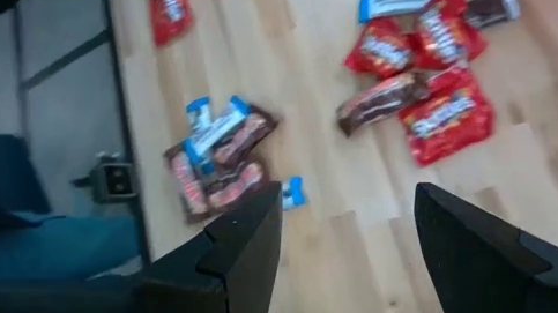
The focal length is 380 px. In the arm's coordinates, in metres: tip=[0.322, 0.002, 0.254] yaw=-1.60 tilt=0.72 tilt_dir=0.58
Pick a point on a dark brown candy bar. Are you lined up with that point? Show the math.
Dark brown candy bar: at (402, 89)
Spot straight below the gripper: (465, 214)
Gap right in the picture ≈ -0.043 m
Gap up in the picture ≈ 0.115 m
Picture right, in the arm's axes = (cos(yaw), sin(yaw)) = (cos(-1.60), sin(-1.60)) = (-0.029, -1.000)
Picture up, in the arm's axes = (-sin(yaw), cos(yaw)) = (1.000, -0.029)
Move = gap right · picture right + gap up · picture up = -0.043 · (-0.029, -1.000) + 0.115 · (1.000, -0.029) = (0.116, 0.040) m
New position = tip + move = (0.322, 0.002) + (0.116, 0.040) = (0.438, 0.042) m
Length of the move = √(0.116² + 0.040²) = 0.123 m
Lined up (within 0.02 m)? 0.123 ≥ 0.02, so no
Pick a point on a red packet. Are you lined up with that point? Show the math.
Red packet: at (448, 123)
Spot straight below the gripper: (465, 214)
Gap right in the picture ≈ -0.006 m
Gap up in the picture ≈ 0.081 m
Picture right, in the arm's axes = (cos(yaw), sin(yaw)) = (cos(-1.60), sin(-1.60)) = (-0.029, -1.000)
Picture up, in the arm's axes = (-sin(yaw), cos(yaw)) = (1.000, -0.029)
Move = gap right · picture right + gap up · picture up = -0.006 · (-0.029, -1.000) + 0.081 · (1.000, -0.029) = (0.081, 0.004) m
New position = tip + move = (0.322, 0.002) + (0.081, 0.004) = (0.403, 0.006) m
Length of the move = √(0.081² + 0.004²) = 0.081 m
Lined up (within 0.02 m)? 0.081 ≥ 0.02, so no
